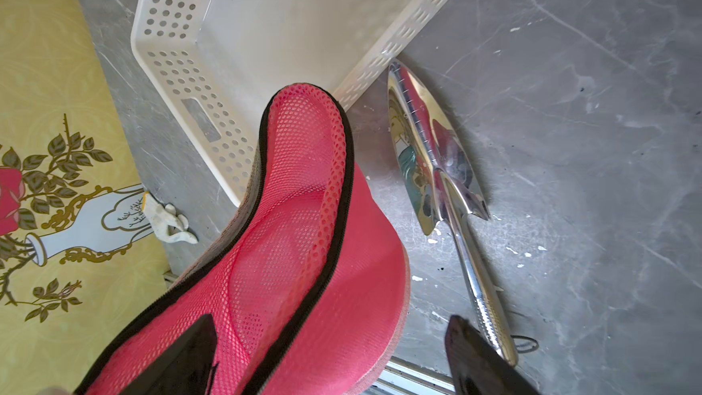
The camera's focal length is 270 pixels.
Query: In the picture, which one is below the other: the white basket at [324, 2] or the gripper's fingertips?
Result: The gripper's fingertips appear below the white basket at [324, 2] in the picture.
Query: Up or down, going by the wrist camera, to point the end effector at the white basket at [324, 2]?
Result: Needs to go up.
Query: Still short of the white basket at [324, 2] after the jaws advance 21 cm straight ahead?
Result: Yes.
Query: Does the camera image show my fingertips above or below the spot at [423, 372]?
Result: In the camera image, the fingertips are above the spot at [423, 372].
